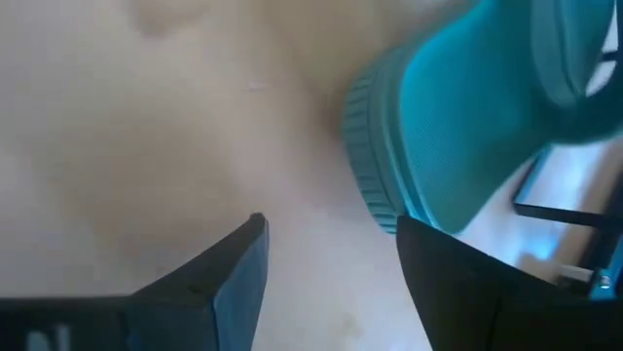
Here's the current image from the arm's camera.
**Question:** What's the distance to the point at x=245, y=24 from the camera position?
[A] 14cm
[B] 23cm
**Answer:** A

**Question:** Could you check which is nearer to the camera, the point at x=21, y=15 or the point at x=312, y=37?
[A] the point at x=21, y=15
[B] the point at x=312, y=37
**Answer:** A

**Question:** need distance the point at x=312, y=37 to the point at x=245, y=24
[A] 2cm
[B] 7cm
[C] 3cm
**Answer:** C

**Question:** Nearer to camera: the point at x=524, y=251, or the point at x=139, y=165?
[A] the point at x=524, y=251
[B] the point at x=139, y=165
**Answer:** B

